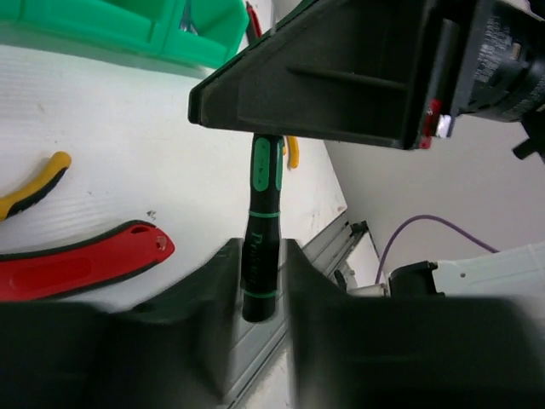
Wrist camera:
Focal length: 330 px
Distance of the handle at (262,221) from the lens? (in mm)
128 mm, roughly.

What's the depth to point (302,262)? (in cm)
Maybe 11.1 cm.

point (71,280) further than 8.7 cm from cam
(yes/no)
Yes.

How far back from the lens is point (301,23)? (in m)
About 0.112 m from the camera.

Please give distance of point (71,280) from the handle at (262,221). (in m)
roughly 0.140 m

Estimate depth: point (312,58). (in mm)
119 mm from the camera.

